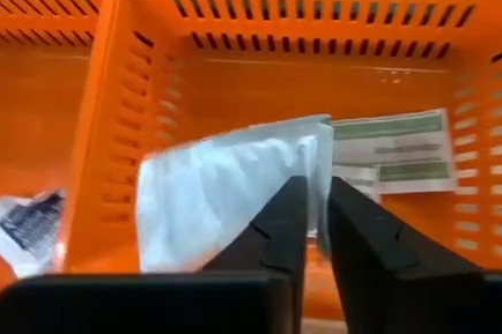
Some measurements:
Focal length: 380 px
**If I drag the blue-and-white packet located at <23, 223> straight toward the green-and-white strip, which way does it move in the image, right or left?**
right

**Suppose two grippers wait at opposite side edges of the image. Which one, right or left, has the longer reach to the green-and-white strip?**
left

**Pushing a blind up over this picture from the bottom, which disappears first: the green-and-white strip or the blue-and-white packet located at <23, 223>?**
the blue-and-white packet

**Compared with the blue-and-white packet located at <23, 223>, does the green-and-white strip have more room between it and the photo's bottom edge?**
yes

